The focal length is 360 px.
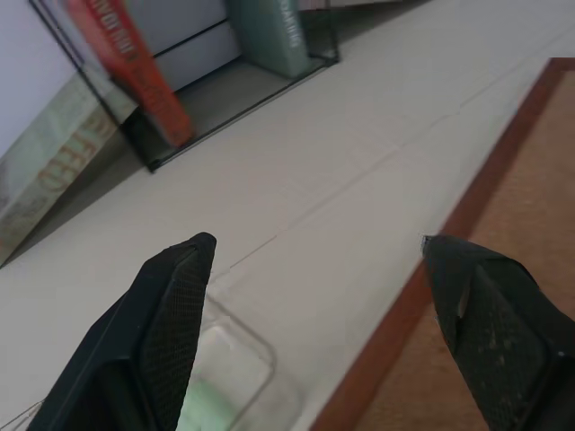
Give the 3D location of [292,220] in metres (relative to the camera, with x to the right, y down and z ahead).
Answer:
(0.003, 0.004, 0.315)

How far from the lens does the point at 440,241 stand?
3.65 inches

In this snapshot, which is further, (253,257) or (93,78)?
(93,78)

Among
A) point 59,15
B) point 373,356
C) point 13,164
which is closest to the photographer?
point 373,356

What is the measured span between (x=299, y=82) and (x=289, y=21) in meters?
0.08

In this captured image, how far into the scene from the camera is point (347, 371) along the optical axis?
0.646 feet

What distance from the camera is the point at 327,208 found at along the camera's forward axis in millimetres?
311

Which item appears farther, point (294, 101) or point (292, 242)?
point (294, 101)

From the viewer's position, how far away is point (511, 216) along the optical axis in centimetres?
22.9

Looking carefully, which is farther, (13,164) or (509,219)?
(13,164)

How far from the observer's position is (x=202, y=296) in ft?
0.31

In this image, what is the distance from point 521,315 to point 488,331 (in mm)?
11

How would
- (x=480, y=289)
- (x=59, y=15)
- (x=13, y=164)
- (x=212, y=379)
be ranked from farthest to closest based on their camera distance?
(x=13, y=164), (x=59, y=15), (x=212, y=379), (x=480, y=289)

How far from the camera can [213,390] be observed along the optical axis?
0.716 feet

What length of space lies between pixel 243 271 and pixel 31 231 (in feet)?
1.10

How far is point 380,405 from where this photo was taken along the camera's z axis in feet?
0.59

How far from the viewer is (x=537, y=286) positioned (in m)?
0.07

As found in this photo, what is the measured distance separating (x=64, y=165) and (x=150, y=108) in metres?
0.12

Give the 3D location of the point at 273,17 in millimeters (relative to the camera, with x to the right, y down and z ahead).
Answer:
(-20, -256, 451)

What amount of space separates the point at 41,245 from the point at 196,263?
43.4 centimetres

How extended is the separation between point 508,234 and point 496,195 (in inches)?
1.41

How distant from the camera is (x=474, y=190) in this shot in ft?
0.83

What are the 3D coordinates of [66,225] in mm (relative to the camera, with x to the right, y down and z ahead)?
(-275, 12, 434)
